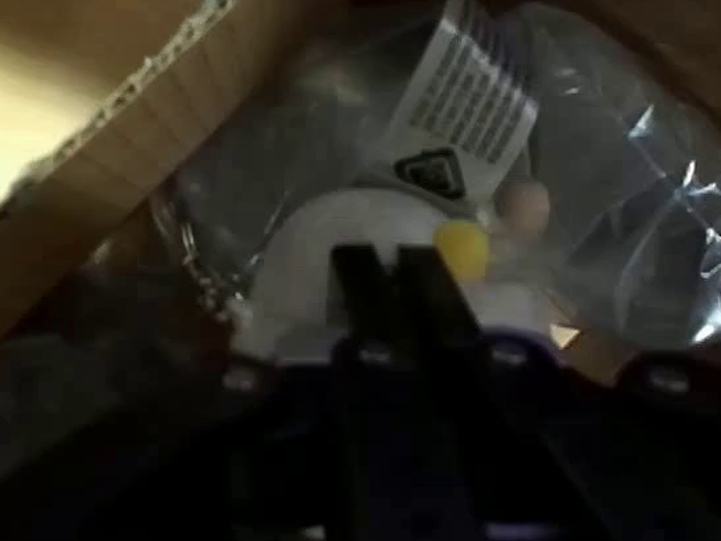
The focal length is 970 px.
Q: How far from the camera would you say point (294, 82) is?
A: 8.4in.
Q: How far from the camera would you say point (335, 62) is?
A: 8.4in.
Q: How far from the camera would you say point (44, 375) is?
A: 8.1in.
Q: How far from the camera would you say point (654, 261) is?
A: 9.8in.
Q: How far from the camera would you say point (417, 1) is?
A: 8.7in.
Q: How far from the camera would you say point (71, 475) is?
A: 3.9in.
